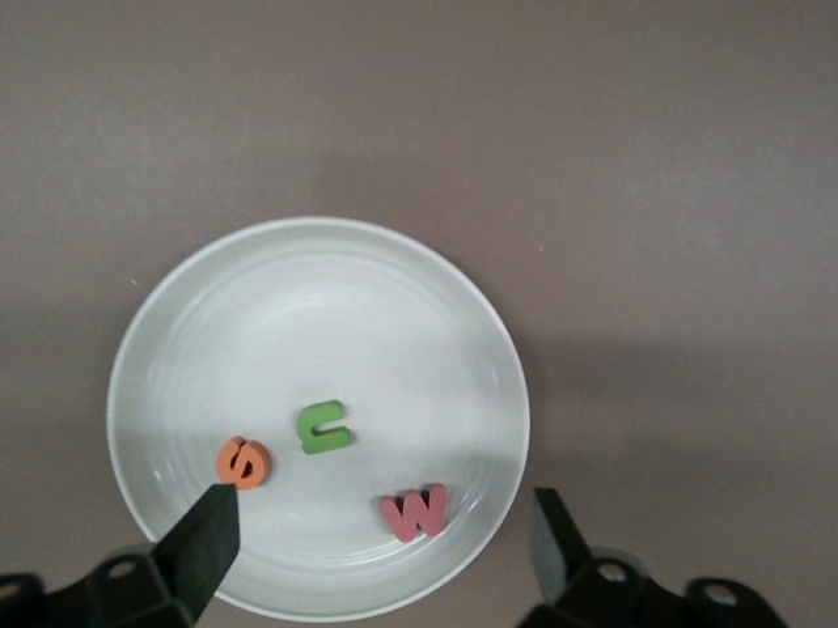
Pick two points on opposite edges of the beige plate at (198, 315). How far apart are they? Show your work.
Real span ≈ 19.9 cm
Opposite edges: (160, 282), (480, 553)
Span in the image = √((480 − 160)² + (553 − 282)²) = 419 px
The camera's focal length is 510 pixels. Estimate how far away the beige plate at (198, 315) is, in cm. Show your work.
Depth = focal length × real span ÷ span in the image = 510 × 19.9 ÷ 419 = 24.2 cm
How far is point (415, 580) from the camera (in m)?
0.26
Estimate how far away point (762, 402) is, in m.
0.27
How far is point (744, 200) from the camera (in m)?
0.26
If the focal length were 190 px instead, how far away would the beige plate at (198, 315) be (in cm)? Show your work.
Depth = focal length × real span ÷ span in the image = 190 × 19.9 ÷ 419 = 9.0 cm
